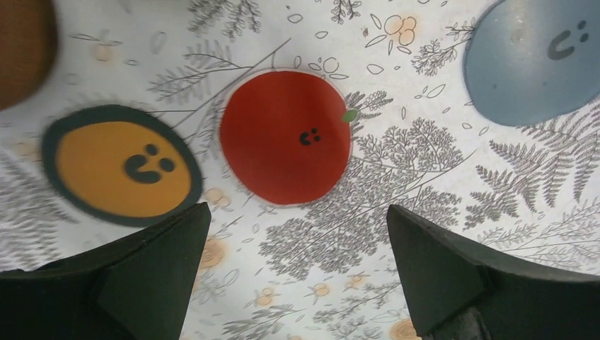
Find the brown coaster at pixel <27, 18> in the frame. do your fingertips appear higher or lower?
In the frame, the fingertips appear lower than the brown coaster at pixel <27, 18>.

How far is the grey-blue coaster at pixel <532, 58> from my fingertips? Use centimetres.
I estimate 15.3 centimetres.

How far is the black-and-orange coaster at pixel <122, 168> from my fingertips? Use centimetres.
I estimate 11.2 centimetres.

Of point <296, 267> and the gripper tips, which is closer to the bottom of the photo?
Point <296, 267> is nearer the bottom of the photo than the gripper tips.

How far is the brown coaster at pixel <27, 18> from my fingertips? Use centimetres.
I estimate 14.9 centimetres.

